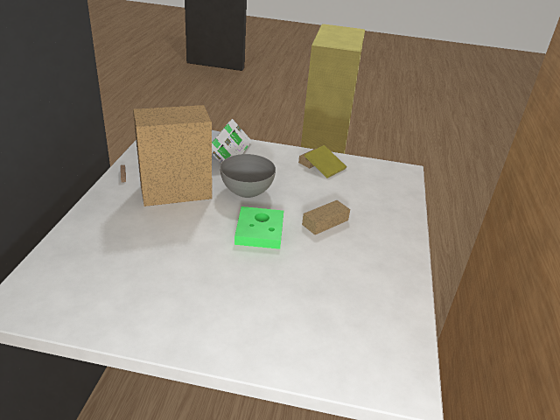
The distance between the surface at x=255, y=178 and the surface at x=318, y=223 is 21.2 cm.
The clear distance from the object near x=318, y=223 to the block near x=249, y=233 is 3.8 cm.
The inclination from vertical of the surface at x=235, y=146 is 47 degrees.
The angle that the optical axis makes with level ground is 35 degrees.
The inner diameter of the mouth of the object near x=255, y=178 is 11.3 cm.
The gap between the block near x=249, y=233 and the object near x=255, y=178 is 3.4 cm.
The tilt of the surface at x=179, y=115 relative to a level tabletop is 0 degrees.
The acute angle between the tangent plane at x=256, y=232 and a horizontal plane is 0 degrees.
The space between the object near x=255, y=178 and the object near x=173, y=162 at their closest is 2.1 cm.
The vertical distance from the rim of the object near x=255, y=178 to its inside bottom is 5.6 cm.
